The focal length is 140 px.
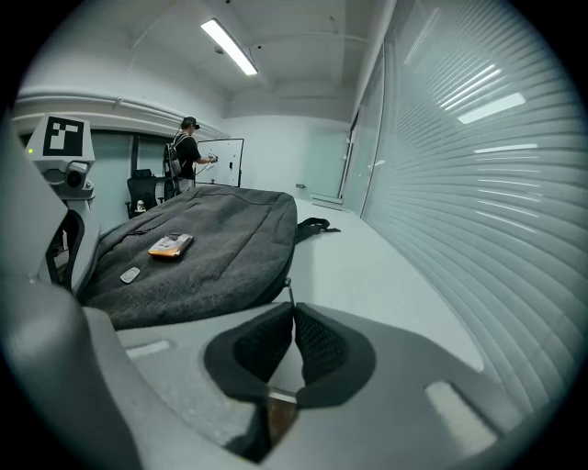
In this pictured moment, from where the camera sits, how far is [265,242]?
17.0 centimetres

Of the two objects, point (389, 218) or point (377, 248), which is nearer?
point (377, 248)

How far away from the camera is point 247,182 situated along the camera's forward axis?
3101mm

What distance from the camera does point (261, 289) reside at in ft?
0.345

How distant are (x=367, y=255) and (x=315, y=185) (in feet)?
8.976

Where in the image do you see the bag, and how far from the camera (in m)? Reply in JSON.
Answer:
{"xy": [211, 248], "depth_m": 0.168}

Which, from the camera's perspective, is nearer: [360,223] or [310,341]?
[310,341]

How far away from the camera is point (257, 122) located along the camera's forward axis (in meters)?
2.644

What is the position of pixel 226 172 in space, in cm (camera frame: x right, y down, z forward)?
(-135.8, -120.6, 240.2)

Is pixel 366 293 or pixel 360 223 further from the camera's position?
pixel 360 223

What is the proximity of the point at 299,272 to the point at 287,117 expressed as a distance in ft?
11.419

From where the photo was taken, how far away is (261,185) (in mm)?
3062

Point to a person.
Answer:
[188,147]

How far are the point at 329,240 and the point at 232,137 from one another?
3.835 m

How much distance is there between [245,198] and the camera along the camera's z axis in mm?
333

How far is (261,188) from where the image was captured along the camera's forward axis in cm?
307.8

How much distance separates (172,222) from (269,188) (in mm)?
3036

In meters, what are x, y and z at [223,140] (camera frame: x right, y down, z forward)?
(-1.412, -1.815, 2.221)

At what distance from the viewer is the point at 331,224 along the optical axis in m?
0.530
